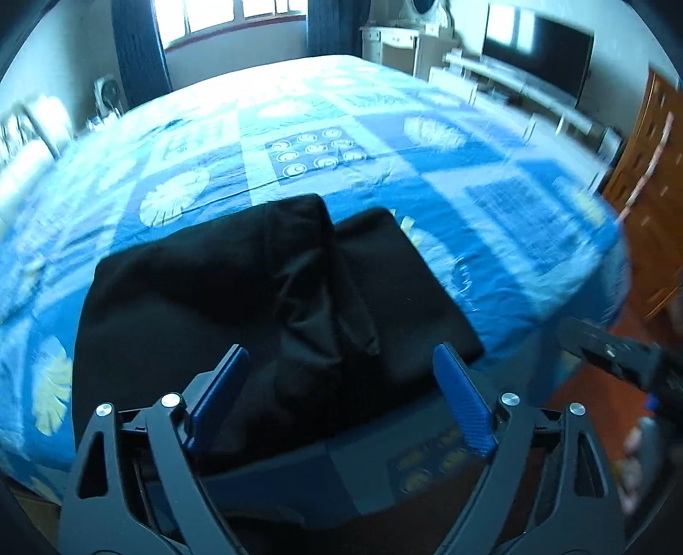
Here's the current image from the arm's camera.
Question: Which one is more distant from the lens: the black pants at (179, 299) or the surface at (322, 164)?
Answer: the surface at (322, 164)

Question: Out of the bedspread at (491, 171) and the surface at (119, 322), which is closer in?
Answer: the surface at (119, 322)

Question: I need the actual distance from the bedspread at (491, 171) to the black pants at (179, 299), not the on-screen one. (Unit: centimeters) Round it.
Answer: 45 cm

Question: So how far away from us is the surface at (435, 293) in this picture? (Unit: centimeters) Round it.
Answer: 19 cm

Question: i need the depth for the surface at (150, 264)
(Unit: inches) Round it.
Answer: 7 in

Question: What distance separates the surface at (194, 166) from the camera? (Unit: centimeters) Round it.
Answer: 38 cm

